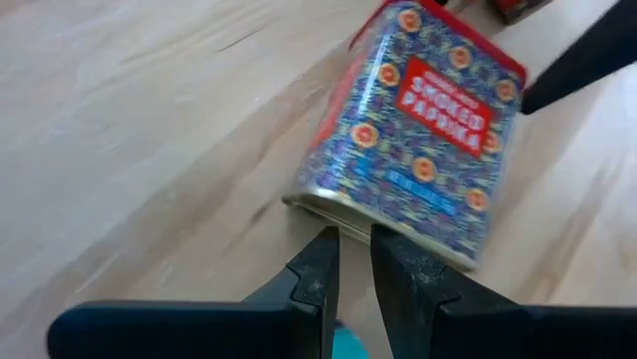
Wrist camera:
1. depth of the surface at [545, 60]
about 20.1 centimeters
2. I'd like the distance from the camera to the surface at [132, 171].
about 11.8 centimeters
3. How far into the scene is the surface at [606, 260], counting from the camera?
about 20.2 centimeters
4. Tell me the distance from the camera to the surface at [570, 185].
about 19.8 centimeters
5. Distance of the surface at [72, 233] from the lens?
about 10.9 centimeters
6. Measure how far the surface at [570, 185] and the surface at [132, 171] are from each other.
about 23.8 centimeters
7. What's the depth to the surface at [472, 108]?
about 11.2 centimeters
